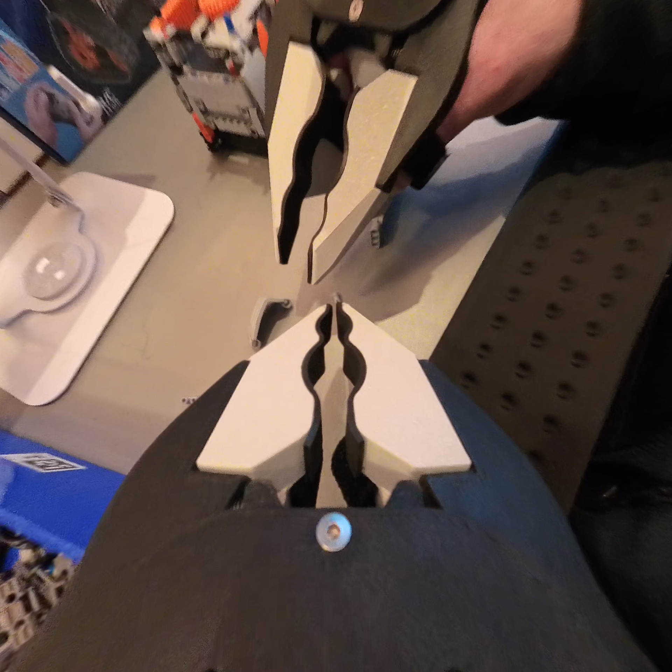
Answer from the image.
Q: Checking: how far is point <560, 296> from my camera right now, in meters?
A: 0.178
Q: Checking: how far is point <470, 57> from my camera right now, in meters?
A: 0.124
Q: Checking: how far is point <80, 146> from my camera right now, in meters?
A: 0.335
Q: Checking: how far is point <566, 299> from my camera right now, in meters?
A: 0.176
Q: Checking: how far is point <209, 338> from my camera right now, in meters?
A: 0.235
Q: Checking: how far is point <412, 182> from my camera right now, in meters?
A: 0.151
